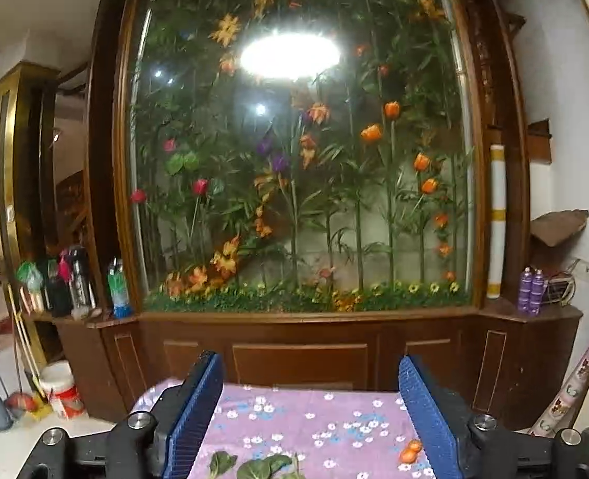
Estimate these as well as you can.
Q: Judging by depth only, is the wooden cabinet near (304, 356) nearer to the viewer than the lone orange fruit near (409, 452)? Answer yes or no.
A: no
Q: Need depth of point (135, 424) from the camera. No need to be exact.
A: 7 cm
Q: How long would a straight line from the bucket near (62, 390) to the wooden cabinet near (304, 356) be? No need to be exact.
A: 164 cm
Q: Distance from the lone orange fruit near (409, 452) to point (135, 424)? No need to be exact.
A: 67 cm
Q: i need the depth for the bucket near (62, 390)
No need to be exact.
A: 152 cm
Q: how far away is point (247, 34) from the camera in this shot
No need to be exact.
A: 135 cm
